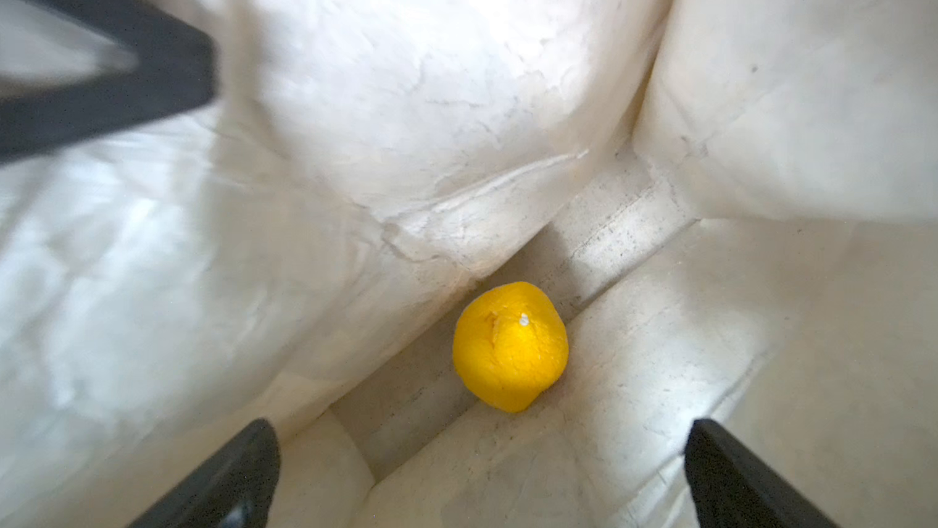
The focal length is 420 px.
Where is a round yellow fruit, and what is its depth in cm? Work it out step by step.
Position in the image: (512, 333)
Edge pixels: (466, 385), (553, 305)
Apparent span = √((553 - 466)² + (385 - 305)²) = 118 px
Physical span ≈ 6.3 cm
Distance = focal length · physical span / apparent span = 420 · 6.3 / 118 = 22.4 cm
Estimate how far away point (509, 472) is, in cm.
22.3
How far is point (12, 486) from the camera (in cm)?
9.2
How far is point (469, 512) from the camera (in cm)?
22.0
